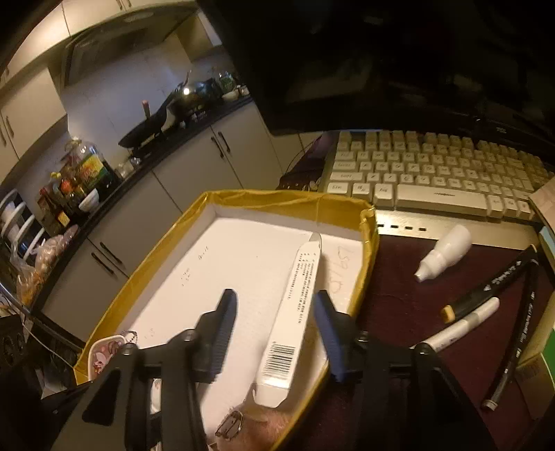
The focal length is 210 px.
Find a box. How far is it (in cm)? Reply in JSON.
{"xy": [295, 318], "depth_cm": 12.2}
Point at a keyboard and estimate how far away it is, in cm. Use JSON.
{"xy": [433, 173], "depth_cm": 17.5}
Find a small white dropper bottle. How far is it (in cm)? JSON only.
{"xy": [445, 251], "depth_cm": 13.1}
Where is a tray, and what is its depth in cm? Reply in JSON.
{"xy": [242, 201], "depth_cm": 25.8}
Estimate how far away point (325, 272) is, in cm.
18.0
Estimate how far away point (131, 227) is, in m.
0.72
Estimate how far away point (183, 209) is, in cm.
92.5
